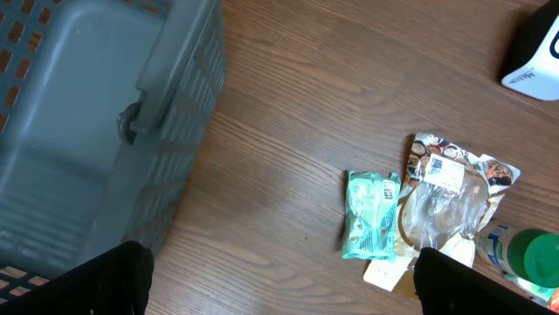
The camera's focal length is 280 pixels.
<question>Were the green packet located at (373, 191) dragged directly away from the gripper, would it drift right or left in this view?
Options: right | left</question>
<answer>right</answer>
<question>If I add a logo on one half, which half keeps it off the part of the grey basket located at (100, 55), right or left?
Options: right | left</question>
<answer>right</answer>
